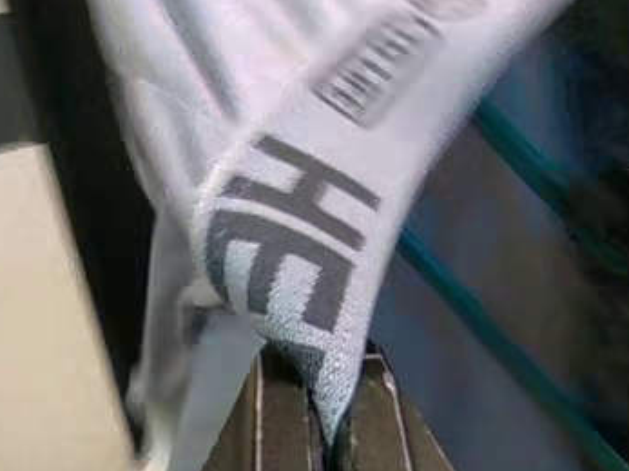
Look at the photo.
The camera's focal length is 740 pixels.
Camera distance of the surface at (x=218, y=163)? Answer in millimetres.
approximately 116 millimetres
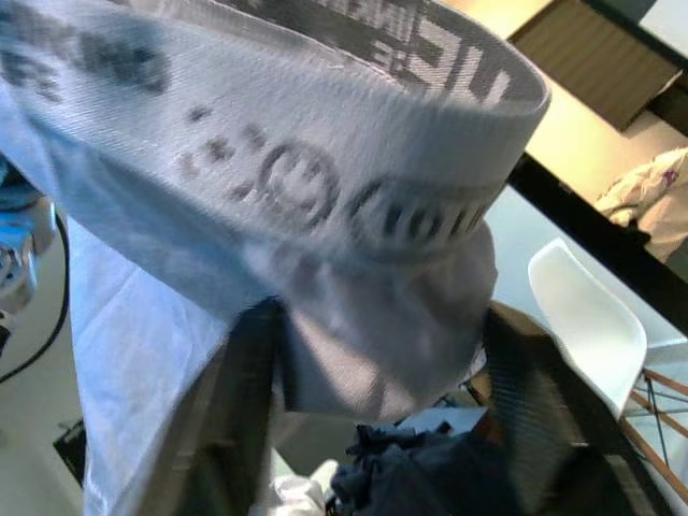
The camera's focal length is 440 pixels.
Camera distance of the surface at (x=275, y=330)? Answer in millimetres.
approximately 93 millimetres
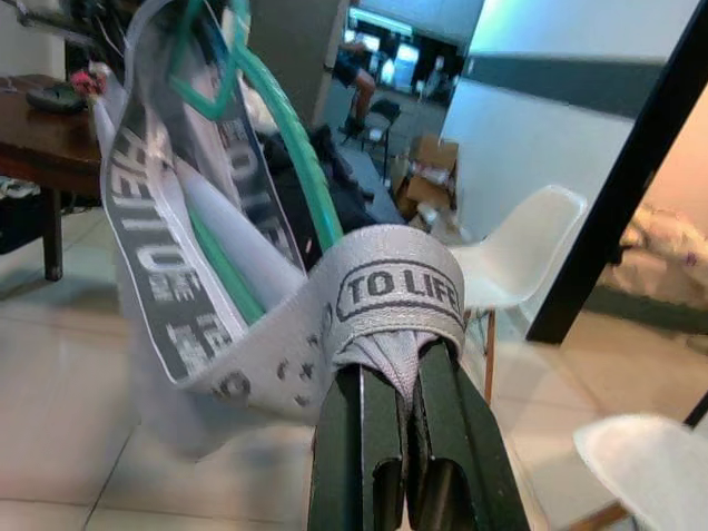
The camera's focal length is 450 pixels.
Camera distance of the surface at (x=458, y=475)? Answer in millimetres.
approximately 68 millimetres
